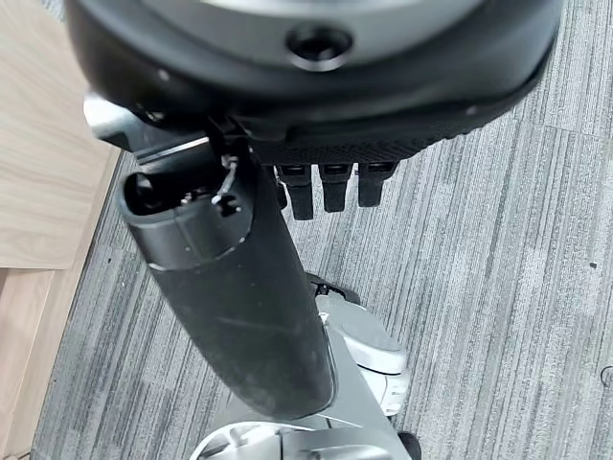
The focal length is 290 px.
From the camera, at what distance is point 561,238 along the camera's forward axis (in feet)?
1.796

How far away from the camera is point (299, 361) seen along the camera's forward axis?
0.096 metres

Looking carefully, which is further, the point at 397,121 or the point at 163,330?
the point at 163,330

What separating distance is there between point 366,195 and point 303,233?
0.461 m

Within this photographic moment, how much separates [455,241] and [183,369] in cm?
60.3

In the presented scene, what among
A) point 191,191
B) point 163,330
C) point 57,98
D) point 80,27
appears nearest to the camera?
point 80,27

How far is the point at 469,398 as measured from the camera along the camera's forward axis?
0.540m

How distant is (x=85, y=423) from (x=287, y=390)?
2.492 feet

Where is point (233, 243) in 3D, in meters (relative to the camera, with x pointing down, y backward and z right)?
(0.001, -0.064, -0.016)

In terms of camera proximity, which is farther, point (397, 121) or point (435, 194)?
point (435, 194)

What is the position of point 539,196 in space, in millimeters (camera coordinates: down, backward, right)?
(-81, -558, 449)

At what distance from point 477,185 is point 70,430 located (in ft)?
3.215

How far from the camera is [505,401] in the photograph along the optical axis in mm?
533

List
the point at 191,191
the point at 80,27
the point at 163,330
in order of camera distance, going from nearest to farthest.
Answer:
the point at 80,27 < the point at 191,191 < the point at 163,330

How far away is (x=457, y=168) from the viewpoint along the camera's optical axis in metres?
0.577

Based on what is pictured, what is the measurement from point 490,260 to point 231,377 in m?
0.599

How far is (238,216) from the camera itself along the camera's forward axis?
63mm

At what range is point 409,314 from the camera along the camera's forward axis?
0.562 m

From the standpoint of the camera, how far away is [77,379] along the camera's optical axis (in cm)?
62.0

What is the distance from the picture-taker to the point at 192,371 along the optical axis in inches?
23.44

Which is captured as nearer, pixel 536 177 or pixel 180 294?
pixel 180 294

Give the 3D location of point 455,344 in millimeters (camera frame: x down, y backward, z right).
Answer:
(199, -550, 283)

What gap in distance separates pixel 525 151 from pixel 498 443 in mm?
549
